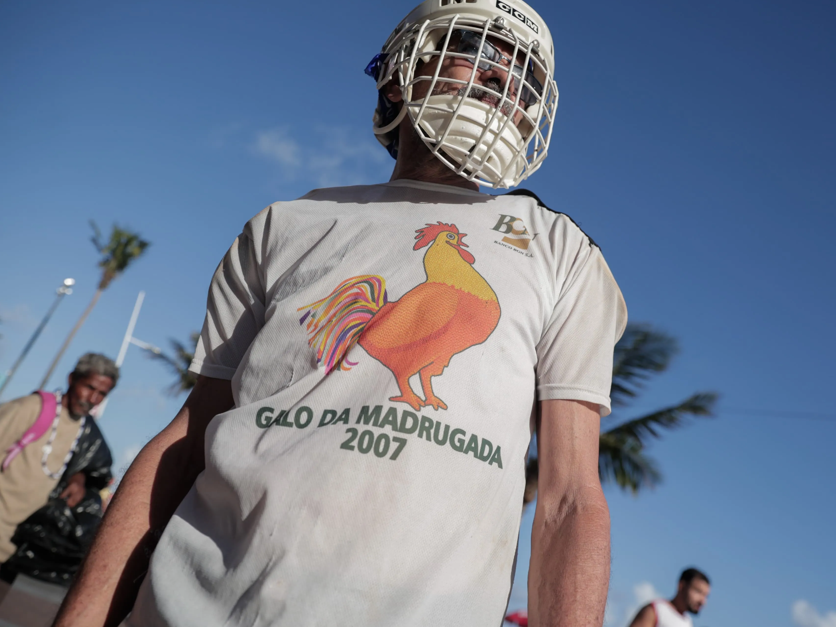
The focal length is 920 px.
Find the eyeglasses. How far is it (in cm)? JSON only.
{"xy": [497, 61], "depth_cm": 129.6}
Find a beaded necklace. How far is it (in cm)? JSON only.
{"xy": [51, 442], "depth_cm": 284.9}
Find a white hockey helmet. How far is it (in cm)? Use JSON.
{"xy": [469, 106], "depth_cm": 121.5}
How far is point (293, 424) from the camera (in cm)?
95.9
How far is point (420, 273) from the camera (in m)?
1.054
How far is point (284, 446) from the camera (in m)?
0.942
